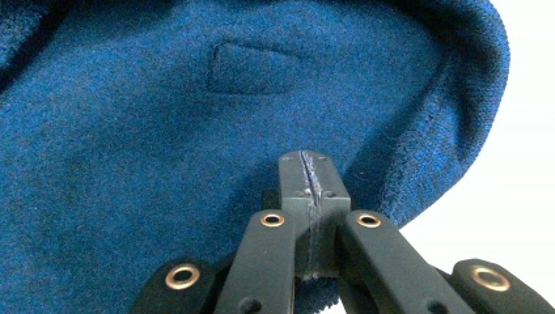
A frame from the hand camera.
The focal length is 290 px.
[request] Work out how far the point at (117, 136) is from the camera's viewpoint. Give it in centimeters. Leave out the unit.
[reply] 10.3
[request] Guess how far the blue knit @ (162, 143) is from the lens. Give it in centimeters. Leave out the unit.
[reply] 10.8
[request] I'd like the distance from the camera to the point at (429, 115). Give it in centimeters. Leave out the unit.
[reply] 10.3
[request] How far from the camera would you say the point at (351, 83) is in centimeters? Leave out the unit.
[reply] 11.3
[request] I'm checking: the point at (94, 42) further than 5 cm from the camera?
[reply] Yes.
